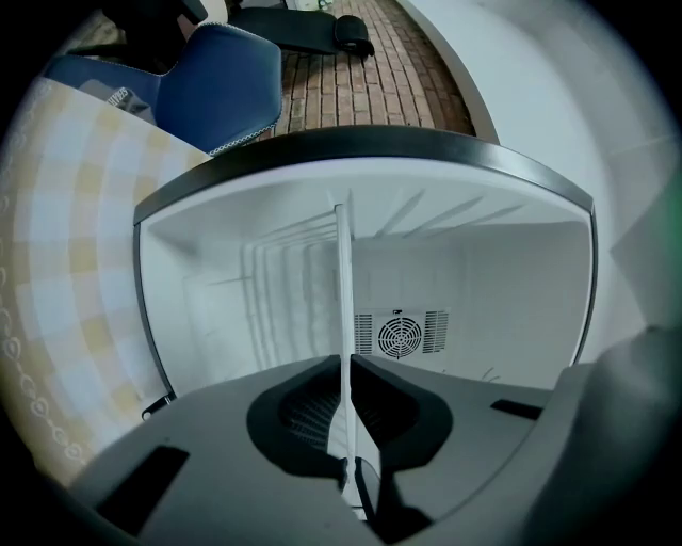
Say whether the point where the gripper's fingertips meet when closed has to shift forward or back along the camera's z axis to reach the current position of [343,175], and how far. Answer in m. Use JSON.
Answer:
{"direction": "back", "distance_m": 0.042}

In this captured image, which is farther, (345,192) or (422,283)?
(422,283)

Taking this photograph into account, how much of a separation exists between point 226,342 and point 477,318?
1.448ft

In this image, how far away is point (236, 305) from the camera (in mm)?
197

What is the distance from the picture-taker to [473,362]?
27.6 cm

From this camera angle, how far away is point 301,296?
28.7 cm

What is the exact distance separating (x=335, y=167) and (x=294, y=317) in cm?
27.0

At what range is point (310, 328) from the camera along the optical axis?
0.292 metres

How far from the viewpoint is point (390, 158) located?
6.4 cm

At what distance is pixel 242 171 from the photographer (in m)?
0.069

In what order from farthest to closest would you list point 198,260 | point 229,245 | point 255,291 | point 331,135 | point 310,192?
1. point 255,291
2. point 229,245
3. point 198,260
4. point 310,192
5. point 331,135

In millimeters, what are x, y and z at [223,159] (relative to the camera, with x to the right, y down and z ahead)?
(-70, -67, 69)

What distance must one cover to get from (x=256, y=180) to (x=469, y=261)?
0.351 m

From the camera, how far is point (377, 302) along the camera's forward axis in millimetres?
288

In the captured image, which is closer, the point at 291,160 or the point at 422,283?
the point at 291,160

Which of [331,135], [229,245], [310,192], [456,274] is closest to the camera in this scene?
[331,135]

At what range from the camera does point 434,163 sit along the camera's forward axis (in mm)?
63

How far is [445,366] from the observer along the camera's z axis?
11.21 inches

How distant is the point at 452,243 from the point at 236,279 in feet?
1.204

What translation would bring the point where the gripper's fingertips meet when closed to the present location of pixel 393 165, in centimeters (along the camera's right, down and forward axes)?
(1.6, -10.4, -4.5)

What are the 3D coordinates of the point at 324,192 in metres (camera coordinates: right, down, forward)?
(-0.012, -0.053, 0.097)

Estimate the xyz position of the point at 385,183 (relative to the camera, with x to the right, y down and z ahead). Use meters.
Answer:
(0.022, -0.047, 0.076)

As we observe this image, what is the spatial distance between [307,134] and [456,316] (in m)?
0.357

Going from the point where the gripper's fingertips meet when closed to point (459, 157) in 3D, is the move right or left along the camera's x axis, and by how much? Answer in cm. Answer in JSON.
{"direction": "right", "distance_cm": 5.1}

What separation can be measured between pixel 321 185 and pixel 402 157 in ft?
0.164

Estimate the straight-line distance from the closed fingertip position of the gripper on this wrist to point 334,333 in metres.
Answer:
0.196
